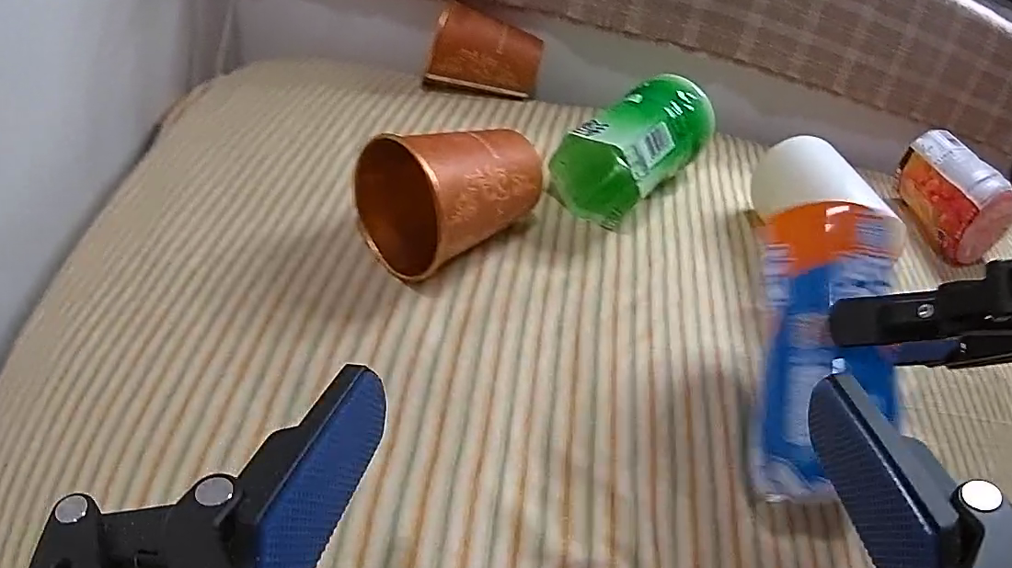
width of the green bottle: 5.6cm
